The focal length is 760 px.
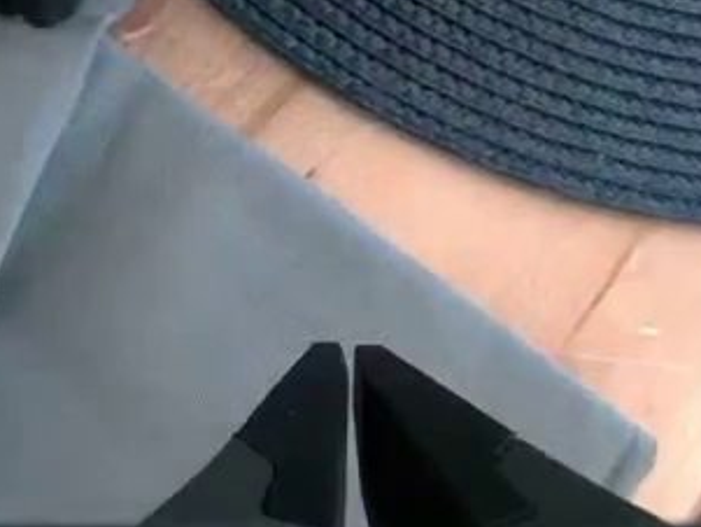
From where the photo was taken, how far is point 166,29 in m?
0.137

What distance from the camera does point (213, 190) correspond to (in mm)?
138

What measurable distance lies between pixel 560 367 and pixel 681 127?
59 millimetres

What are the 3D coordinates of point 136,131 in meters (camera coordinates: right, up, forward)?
(-0.039, 0.024, 0.136)

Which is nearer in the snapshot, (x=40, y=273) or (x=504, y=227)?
(x=40, y=273)

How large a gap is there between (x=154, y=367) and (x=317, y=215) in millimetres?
41

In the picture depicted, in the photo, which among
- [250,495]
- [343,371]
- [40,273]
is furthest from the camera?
[40,273]

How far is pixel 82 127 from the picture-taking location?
13.3 centimetres

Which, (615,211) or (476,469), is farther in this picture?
(615,211)

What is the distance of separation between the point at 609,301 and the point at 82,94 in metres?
0.112

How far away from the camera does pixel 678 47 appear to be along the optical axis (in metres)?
0.168

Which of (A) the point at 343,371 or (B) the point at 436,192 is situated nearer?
(A) the point at 343,371

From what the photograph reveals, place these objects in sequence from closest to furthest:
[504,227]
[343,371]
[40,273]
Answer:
[343,371], [40,273], [504,227]

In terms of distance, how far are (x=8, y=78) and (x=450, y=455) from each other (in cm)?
10.5

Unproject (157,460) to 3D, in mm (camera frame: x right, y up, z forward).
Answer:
(-34, -35, 132)

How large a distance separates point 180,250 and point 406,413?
0.069 metres

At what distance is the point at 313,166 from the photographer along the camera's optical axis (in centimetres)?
14.3

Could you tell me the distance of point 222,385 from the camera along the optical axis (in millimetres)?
136

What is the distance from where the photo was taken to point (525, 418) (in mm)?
152

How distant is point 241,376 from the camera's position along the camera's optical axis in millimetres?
137

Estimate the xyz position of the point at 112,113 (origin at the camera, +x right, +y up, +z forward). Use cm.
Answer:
(-4.4, 2.7, 13.5)

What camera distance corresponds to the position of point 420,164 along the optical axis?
0.149m

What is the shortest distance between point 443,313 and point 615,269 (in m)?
0.040
